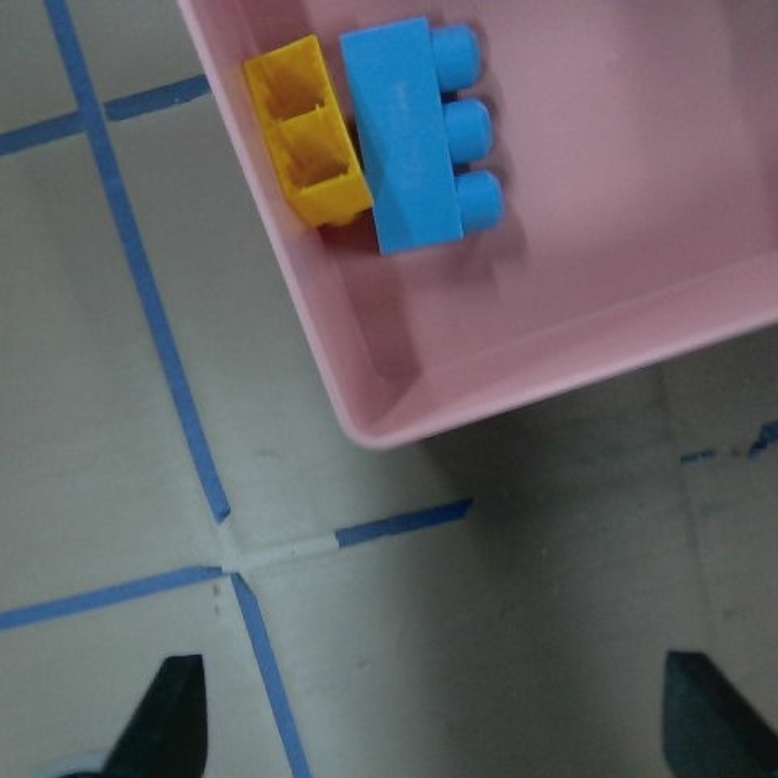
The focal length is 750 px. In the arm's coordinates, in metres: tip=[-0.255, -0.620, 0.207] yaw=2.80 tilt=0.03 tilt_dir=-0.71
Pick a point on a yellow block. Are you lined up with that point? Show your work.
Yellow block: at (308, 145)
Where the gripper would land: (421, 458)
Offset right in the picture ≈ -0.044 m
Offset up in the picture ≈ 0.144 m
Picture right, in the arm's axes = (cos(yaw), sin(yaw)) = (cos(2.80), sin(2.80)) = (-0.942, 0.335)
Picture up, in the arm's axes = (-sin(yaw), cos(yaw)) = (-0.335, -0.942)
Move = offset right * picture right + offset up * picture up = -0.044 * (-0.942, 0.335) + 0.144 * (-0.335, -0.942) = (-0.007, -0.150) m
New position = tip + move = (-0.255, -0.620) + (-0.007, -0.150) = (-0.262, -0.770) m
Distance to move = sqrt((-0.007)^2 + (-0.150)^2) = 0.150 m
Lined up (within 0.02 m)? 0.150 >= 0.02, so no
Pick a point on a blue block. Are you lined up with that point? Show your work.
Blue block: at (414, 136)
Where the gripper would land: (421, 458)
Offset right in the picture ≈ 0.000 m
Offset up in the picture ≈ 0.151 m
Picture right, in the arm's axes = (cos(yaw), sin(yaw)) = (cos(2.80), sin(2.80)) = (-0.942, 0.335)
Picture up, in the arm's axes = (-sin(yaw), cos(yaw)) = (-0.335, -0.942)
Move = offset right * picture right + offset up * picture up = 0.000 * (-0.942, 0.335) + 0.151 * (-0.335, -0.942) = (-0.051, -0.142) m
New position = tip + move = (-0.255, -0.620) + (-0.051, -0.142) = (-0.306, -0.762) m
Distance to move = sqrt((-0.051)^2 + (-0.142)^2) = 0.151 m
Lined up (within 0.02 m)? 0.151 >= 0.02, so no
